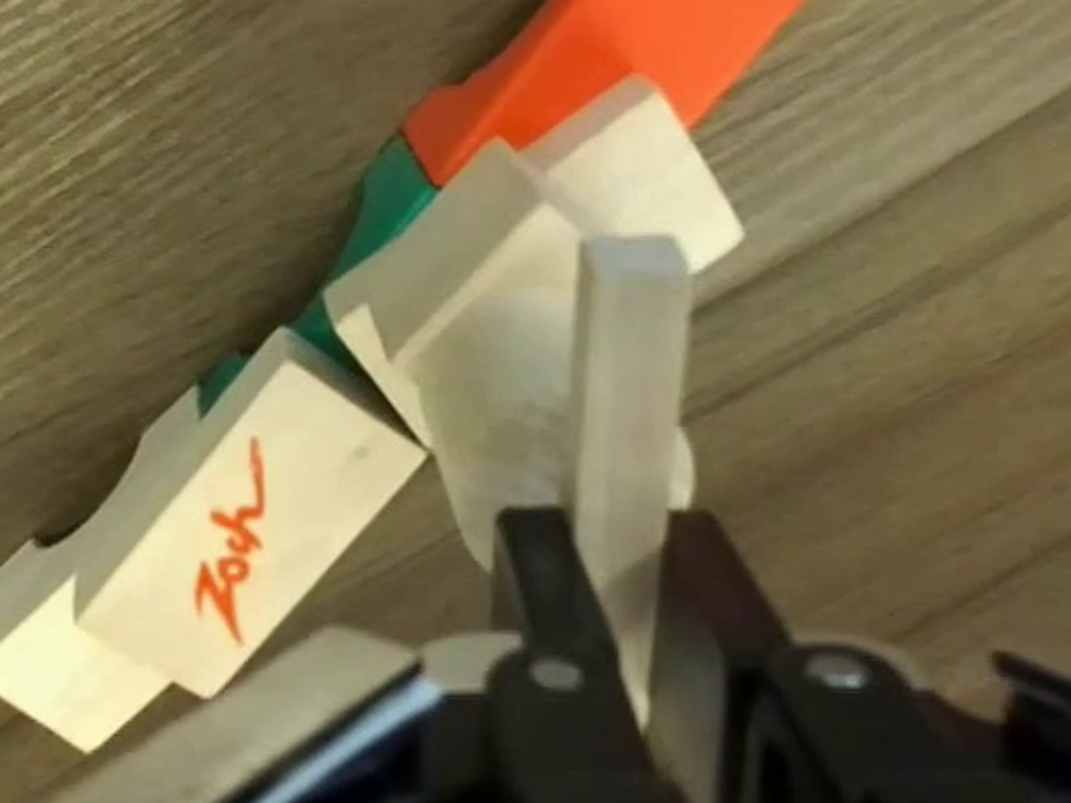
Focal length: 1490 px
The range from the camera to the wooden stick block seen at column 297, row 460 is 23.7cm.
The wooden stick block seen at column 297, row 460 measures 3.2cm across.
